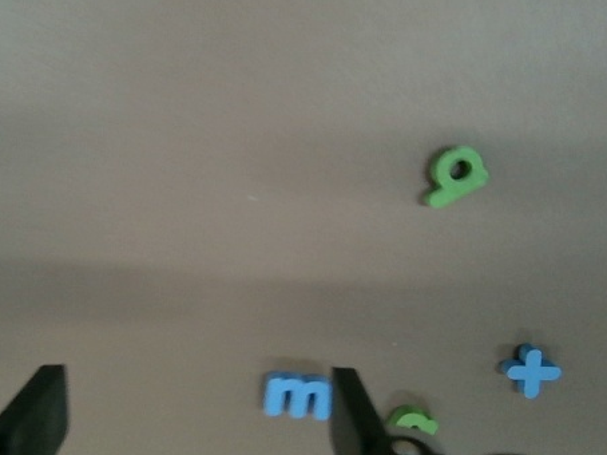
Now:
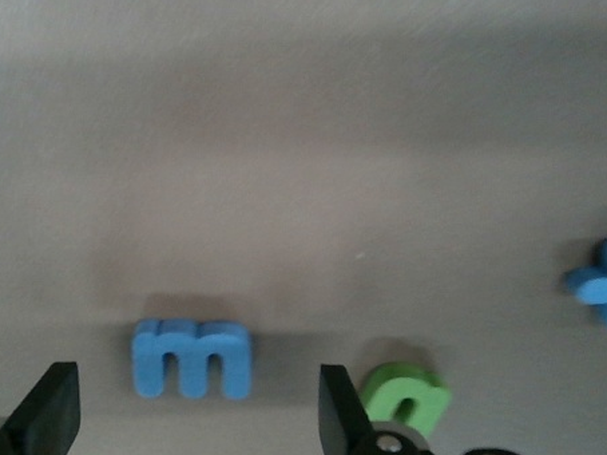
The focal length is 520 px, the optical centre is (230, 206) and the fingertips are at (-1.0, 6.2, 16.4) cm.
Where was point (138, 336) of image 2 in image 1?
[272, 380]
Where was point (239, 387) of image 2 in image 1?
[324, 413]
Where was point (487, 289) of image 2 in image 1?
[459, 367]
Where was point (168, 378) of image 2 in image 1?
[285, 405]
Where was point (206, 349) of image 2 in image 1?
[309, 390]
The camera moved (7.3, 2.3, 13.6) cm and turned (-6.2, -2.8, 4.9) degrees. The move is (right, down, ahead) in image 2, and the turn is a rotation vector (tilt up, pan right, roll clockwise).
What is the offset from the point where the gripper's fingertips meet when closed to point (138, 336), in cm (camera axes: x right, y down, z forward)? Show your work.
Same point in image 1: (272, 380)
Lens distortion: small
Without the rotation = (272, 380) rotated by (6.2, 2.8, -4.9) degrees = (308, 315)
Disparity in x = 308 - 138 = 170 px
Pixels from centre = 308 - 230 = 78 px
Depth = (focal length * move right - pixels from centre * move ahead) / disparity = (520 * 7.3 - 78 * 13.6) / 170 = (3796 - 1060.8) / 170 = 2735.2 / 170 = 16.1 cm
Right of the camera = (x - centre x) * depth / focal length = (138 - 230) * 16.1 / 520 = -2.8 cm
Down from the camera = (y - centre y) * depth / focal length = (336 - 206) * 16.1 / 520 = 4.0 cm
Offset = (right, down, depth) - fingertips = (-2.8, 4.0, 16.1) - (-1.0, 6.2, 16.4) = (-1.8, -2.2, -0.3) cm
Between the fingers? no
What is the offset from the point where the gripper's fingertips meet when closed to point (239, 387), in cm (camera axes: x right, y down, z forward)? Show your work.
Same point in image 1: (324, 413)
Lens distortion: small
Without the rotation = (324, 413) rotated by (6.2, 2.8, -4.9) degrees = (361, 343)
Disparity in x = 361 - 239 = 122 px
Pixels from centre = 361 - 230 = 131 px
Depth = (focal length * move right - pixels from centre * move ahead) / disparity = (520 * 7.3 - 131 * 13.6) / 122 = (3796 - 1781.6) / 122 = 2014.4 / 122 = 16.5 cm
Right of the camera = (x - centre x) * depth / focal length = (239 - 230) * 16.5 / 520 = 0.3 cm
Down from the camera = (y - centre y) * depth / focal length = (387 - 206) * 16.5 / 520 = 5.7 cm
Offset = (right, down, depth) - fingertips = (0.3, 5.7, 16.5) - (-1.0, 6.2, 16.4) = (1.3, -0.5, 0.1) cm
Between the fingers? yes
